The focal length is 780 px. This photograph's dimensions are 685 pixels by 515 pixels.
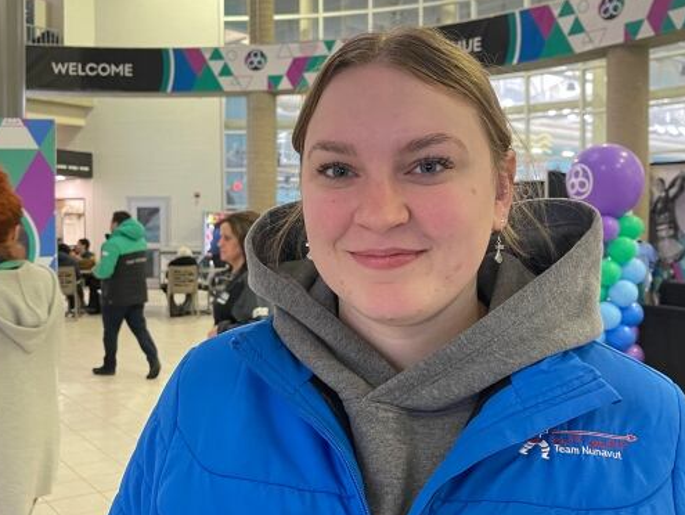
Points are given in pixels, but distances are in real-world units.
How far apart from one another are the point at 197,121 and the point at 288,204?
19.7 meters

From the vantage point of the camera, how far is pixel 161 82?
13.3 meters

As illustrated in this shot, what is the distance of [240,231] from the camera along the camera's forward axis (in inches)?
187

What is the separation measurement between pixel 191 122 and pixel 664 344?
1586 centimetres

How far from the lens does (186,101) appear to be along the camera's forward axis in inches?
801

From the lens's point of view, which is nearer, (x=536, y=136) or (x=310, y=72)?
(x=310, y=72)

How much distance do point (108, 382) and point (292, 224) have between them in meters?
7.08

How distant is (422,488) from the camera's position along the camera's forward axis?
0.95 metres

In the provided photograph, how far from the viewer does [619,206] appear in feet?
19.7

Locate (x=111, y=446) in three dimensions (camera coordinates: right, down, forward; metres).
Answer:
(-1.66, 1.36, 5.63)

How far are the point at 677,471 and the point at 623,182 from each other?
5.30 metres

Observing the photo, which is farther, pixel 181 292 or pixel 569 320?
pixel 181 292

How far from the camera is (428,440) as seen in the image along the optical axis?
1.02 meters

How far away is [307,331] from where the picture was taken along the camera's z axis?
109 centimetres

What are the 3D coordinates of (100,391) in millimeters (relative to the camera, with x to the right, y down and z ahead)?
(-2307, 1268, 7427)

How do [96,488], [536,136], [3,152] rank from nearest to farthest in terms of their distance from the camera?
1. [96,488]
2. [3,152]
3. [536,136]

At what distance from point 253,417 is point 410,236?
12.4 inches

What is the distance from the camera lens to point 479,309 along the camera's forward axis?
3.89ft

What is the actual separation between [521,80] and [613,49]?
810cm

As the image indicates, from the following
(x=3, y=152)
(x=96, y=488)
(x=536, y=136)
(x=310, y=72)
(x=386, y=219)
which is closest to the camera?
(x=386, y=219)

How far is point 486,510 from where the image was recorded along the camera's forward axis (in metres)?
0.92

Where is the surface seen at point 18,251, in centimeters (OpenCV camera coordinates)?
(-106, -2, 253)
